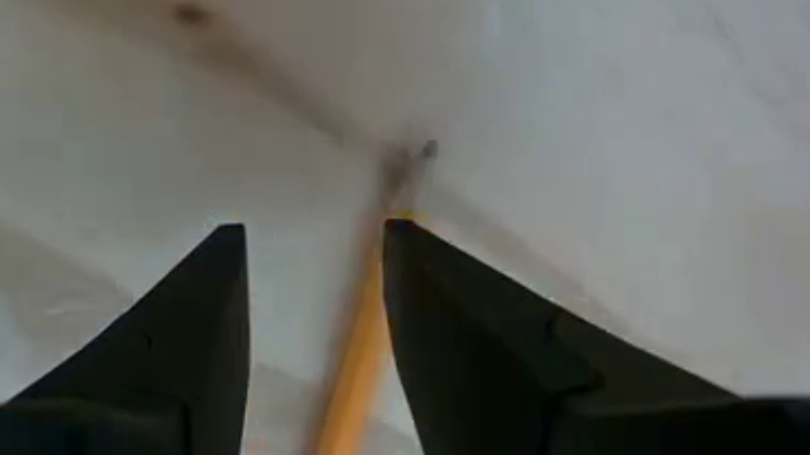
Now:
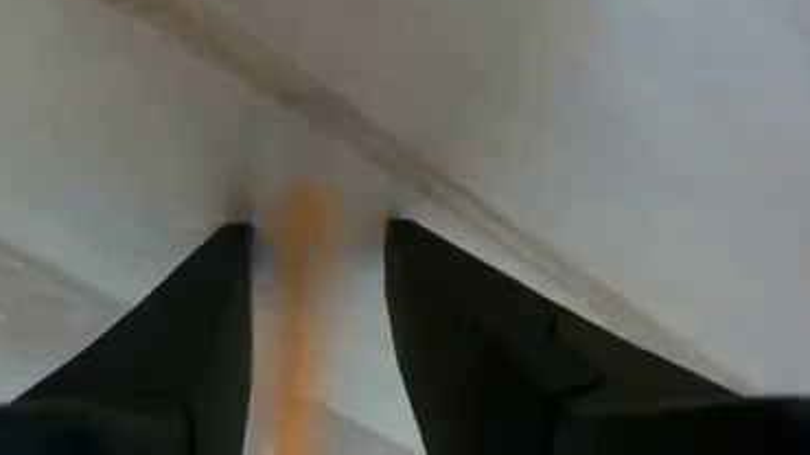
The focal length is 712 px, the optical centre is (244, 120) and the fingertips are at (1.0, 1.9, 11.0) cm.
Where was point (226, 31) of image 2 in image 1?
[309, 89]
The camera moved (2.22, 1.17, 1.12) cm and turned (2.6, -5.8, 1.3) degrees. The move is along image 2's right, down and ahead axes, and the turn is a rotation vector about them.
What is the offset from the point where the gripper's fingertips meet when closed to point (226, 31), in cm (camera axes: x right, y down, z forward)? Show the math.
Same point in image 1: (309, 89)
Lens distortion: small
With the camera's turn undone = (309, 89) rotated by (-2.6, 5.8, -1.3) degrees = (382, 119)
Parallax in x = 382 - 226 = 156 px
Pixels from centre = 382 - 244 = 138 px
Depth = (focal length * move right - pixels from centre * move ahead) / parallax = (712 * 2.22 - 138 * 1.12) / 156 = (1580.64 - 154.56) / 156 = 1426.08 / 156 = 9.1 cm
Right of the camera = (x - centre x) * depth / focal length = (226 - 244) * 9.1 / 712 = -0.2 cm
Down from the camera = (y - centre y) * depth / focal length = (31 - 120) * 9.1 / 712 = -1.1 cm
Offset = (right, down, depth) - fingertips = (-0.2, -1.1, 9.1) - (1.0, 1.9, 11.0) = (-1.2, -3.0, -1.9) cm
Between the fingers? no
